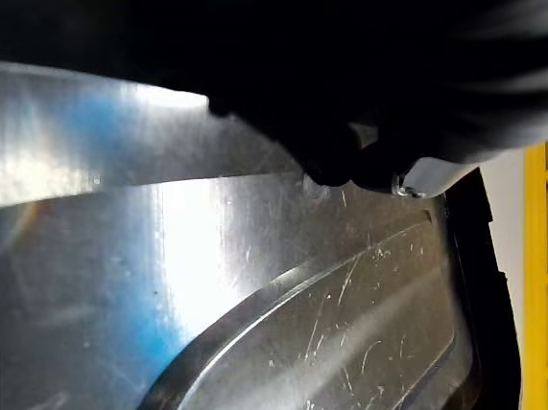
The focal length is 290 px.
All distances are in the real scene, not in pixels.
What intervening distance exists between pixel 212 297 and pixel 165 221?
20 mm

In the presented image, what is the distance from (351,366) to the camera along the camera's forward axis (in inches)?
3.80

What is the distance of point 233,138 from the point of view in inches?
3.00

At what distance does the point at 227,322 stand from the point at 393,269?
8.2 centimetres

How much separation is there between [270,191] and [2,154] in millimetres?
55

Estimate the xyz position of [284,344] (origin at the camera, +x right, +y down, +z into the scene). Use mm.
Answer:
(3, 37, 76)

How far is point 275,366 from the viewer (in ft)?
0.241

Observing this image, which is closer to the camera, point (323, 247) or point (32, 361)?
point (32, 361)

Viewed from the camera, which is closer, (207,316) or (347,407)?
(207,316)

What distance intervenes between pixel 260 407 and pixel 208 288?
0.036 m

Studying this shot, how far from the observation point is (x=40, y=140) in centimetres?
4.8

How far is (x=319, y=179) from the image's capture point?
96mm

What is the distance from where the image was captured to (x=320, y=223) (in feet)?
0.313

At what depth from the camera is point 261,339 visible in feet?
0.232

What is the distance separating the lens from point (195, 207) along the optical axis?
2.69 inches

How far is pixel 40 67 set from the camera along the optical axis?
4.8 cm

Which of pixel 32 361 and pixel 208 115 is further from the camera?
pixel 208 115

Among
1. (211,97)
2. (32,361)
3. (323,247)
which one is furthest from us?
(323,247)

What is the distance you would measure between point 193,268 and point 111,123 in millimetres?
32

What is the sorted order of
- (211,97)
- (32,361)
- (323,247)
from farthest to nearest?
1. (323,247)
2. (211,97)
3. (32,361)

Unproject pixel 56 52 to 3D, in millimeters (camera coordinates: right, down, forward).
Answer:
(-35, -24, 49)

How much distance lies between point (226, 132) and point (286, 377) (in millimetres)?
67

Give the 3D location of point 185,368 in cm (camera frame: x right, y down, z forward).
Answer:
(-1.9, 3.5, 6.1)
